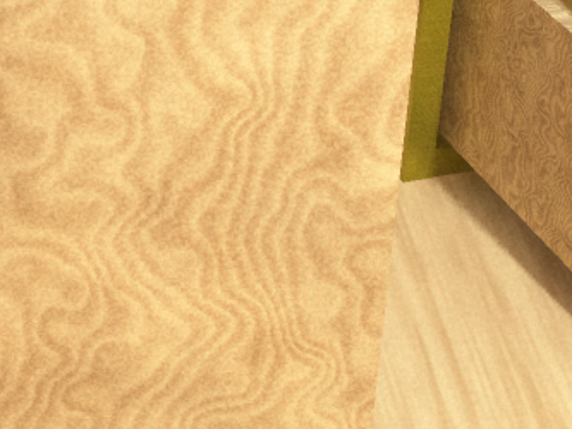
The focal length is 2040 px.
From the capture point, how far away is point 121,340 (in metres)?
0.689

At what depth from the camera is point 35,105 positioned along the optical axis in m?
0.638

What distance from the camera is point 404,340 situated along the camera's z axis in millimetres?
900

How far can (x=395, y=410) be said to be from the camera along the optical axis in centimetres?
85.6

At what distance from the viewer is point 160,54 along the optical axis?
633 millimetres

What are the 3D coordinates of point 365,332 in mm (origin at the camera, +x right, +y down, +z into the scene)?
(27, 40, 698)

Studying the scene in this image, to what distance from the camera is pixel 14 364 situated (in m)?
0.690

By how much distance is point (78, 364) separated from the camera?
0.693 metres

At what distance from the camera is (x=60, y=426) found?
2.316 ft

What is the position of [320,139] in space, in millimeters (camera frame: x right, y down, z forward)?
(11, -24, 656)

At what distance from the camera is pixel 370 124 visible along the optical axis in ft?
2.147
